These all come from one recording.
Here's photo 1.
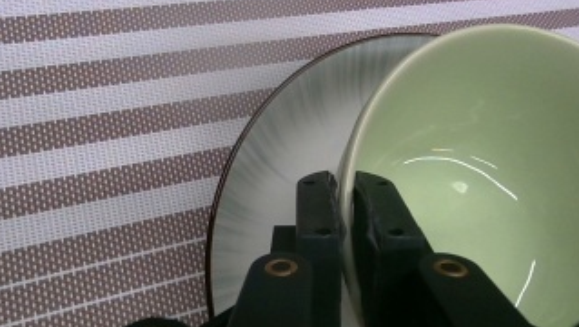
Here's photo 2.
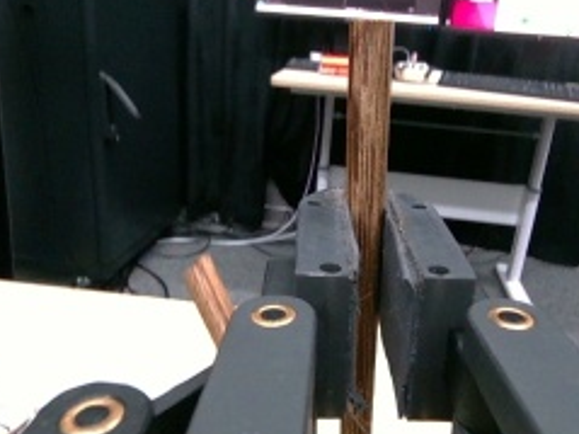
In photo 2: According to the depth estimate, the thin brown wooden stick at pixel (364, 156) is 9 centimeters from the camera.
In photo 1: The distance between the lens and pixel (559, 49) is 10 centimeters.
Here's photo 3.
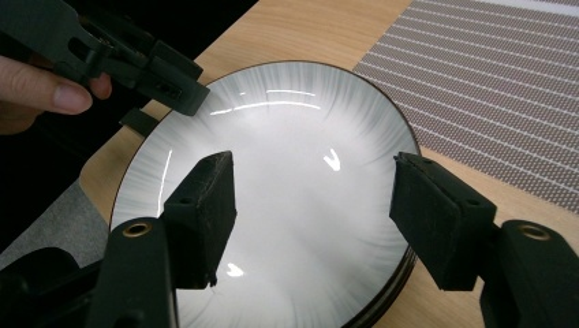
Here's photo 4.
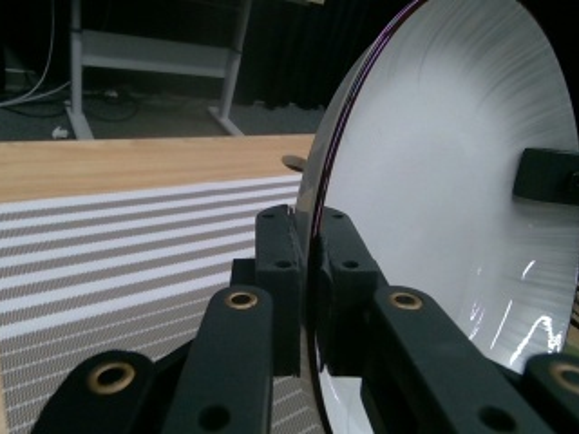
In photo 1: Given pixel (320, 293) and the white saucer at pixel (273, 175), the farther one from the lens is the white saucer at pixel (273, 175).
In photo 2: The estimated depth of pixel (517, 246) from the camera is 182 centimeters.
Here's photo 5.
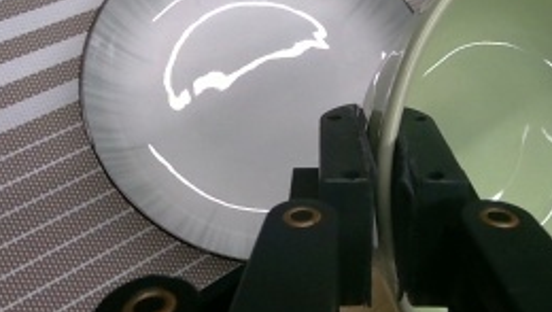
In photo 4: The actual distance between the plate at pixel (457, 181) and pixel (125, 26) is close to 201 centimeters.
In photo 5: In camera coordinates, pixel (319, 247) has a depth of 7 centimeters.
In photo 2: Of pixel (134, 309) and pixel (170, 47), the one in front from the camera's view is pixel (134, 309).
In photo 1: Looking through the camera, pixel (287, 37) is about 18 centimeters away.
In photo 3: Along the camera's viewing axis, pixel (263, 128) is 22 centimeters out.
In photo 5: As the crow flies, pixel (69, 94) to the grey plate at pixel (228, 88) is 8 centimeters.
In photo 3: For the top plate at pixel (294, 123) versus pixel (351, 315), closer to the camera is pixel (351, 315).
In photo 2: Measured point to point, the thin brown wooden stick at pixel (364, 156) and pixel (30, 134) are 160 centimeters apart.
